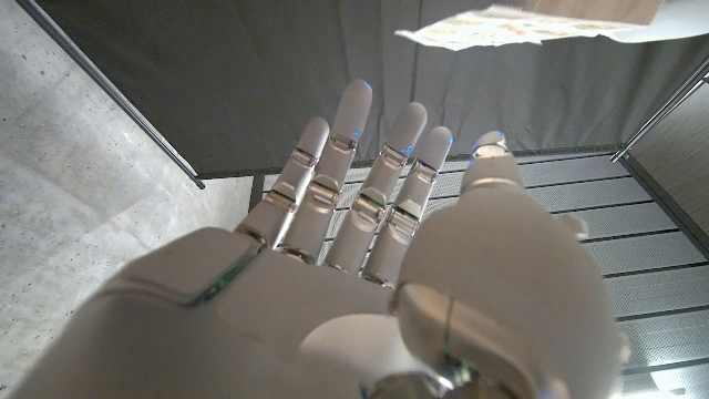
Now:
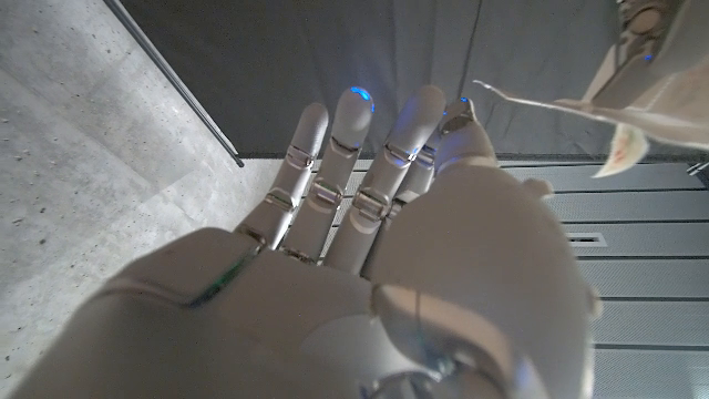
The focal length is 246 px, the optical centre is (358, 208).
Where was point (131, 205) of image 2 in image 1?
[74, 236]
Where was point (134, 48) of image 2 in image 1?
[73, 69]
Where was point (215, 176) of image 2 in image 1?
[173, 201]
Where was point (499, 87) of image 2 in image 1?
[446, 96]
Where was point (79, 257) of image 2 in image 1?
[7, 299]
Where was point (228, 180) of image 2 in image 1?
[189, 203]
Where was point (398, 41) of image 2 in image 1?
[349, 55]
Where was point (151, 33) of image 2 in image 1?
[92, 53]
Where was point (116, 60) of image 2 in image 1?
[52, 82]
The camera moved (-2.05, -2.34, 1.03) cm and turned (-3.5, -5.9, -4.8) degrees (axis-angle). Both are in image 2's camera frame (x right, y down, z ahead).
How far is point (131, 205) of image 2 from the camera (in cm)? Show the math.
In image 1: (74, 236)
Lens distortion: small
Corrected for the turn = (74, 236) rotated by (3.5, 5.9, 4.8) degrees = (127, 198)
Disparity in y = 198 - 205 = -7 px, too small to triangulate
Depth ≈ 65.6 cm
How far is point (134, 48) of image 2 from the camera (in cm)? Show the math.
In image 1: (73, 69)
Lens distortion: small, but non-square pixels can throw off triangulation
Depth ≈ 66.5 cm
